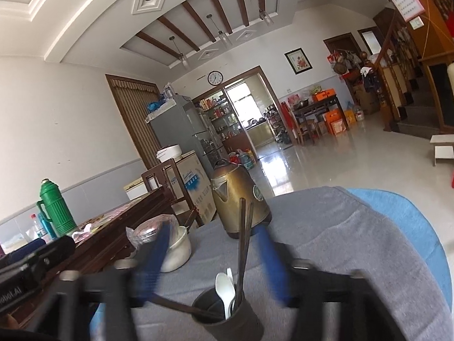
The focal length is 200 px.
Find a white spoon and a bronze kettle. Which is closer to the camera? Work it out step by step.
White spoon: pixel (225, 289), depth ≈ 24.4 cm
Bronze kettle: pixel (232, 182), depth ≈ 54.7 cm
Depths: 24.4 < 54.7
Answer: white spoon
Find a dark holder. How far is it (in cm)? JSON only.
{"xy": [239, 333], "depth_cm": 20.0}
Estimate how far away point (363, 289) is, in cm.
6.0
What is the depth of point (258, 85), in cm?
432.8
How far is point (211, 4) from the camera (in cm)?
219.8
